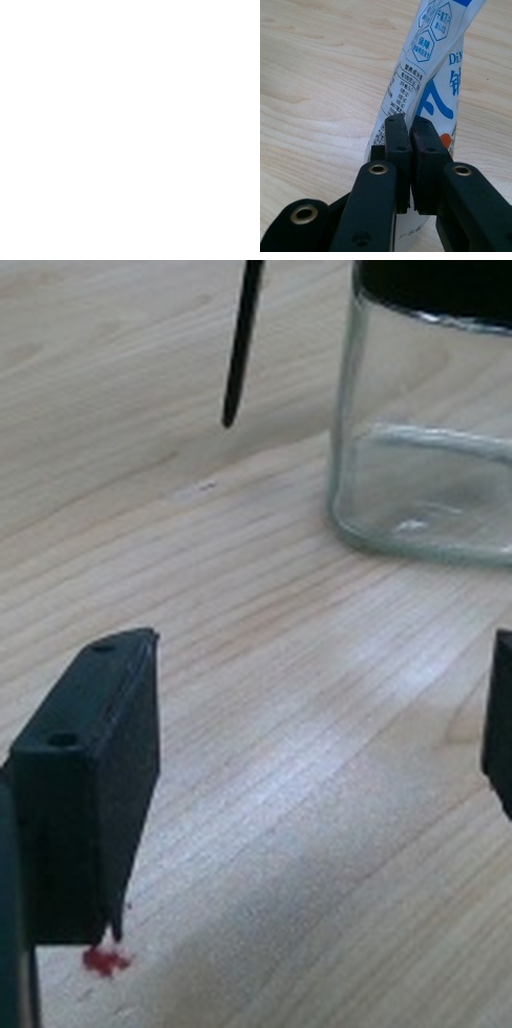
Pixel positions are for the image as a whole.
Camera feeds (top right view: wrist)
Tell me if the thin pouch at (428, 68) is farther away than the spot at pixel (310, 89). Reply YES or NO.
NO
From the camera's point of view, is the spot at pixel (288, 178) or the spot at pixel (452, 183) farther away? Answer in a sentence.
Given the spot at pixel (452, 183) and the spot at pixel (288, 178), the farther one from the lens is the spot at pixel (288, 178).
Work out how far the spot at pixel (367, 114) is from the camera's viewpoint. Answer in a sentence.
The z-distance from the camera to the spot at pixel (367, 114) is 23.5 cm.
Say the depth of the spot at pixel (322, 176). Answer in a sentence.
The depth at the spot at pixel (322, 176) is 19.8 cm.
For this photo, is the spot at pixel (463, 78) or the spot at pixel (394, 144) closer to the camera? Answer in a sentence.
Of the spot at pixel (463, 78) and the spot at pixel (394, 144), the shallower in depth is the spot at pixel (394, 144).
